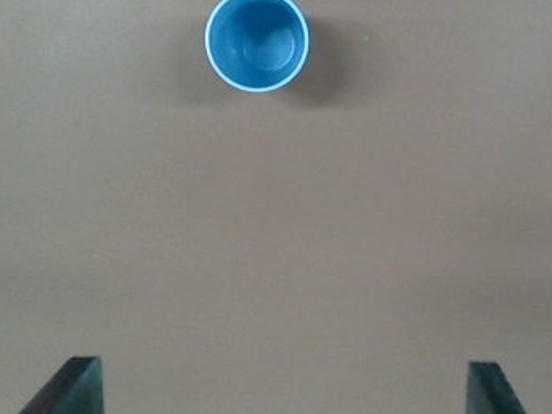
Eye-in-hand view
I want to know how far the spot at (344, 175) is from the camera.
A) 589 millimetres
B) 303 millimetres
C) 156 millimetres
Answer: A)
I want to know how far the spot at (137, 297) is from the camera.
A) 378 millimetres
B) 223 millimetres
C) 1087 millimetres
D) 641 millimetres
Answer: D)
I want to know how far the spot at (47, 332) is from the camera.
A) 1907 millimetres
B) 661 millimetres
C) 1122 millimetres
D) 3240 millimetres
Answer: B)
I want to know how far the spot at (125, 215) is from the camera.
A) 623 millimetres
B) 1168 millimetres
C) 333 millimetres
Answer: A)
